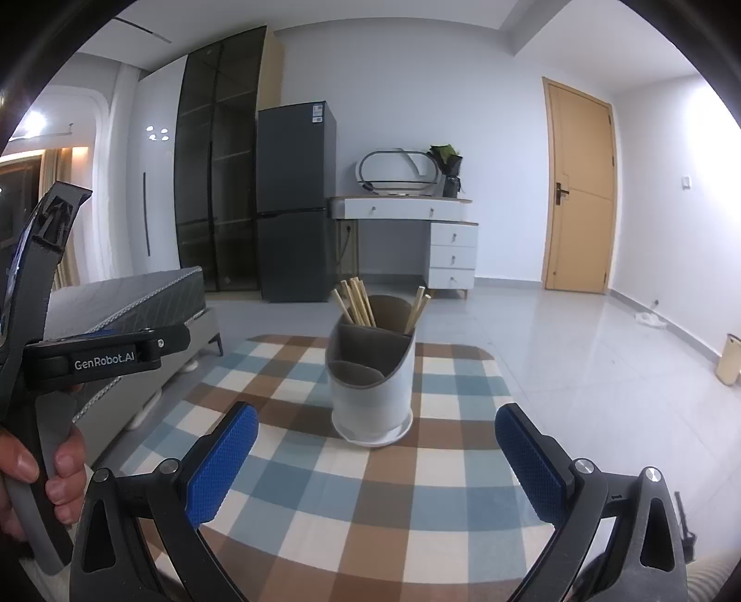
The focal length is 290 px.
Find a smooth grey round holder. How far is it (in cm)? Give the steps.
Location: (369, 362)
Opposite edges: (366, 446), (372, 295)
Apparent span = √((372 - 366)² + (446 - 295)²) = 151 px
Physical span ≈ 20.1 cm
Depth = focal length · physical span / apparent span = 290 · 20.1 / 151 = 38.6 cm
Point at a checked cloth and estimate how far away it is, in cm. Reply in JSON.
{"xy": [425, 517], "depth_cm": 25.4}
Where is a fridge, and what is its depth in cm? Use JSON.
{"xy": [297, 136], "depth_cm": 150.2}
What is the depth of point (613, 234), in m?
2.12
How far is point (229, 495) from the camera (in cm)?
26.2
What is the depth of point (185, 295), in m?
0.97
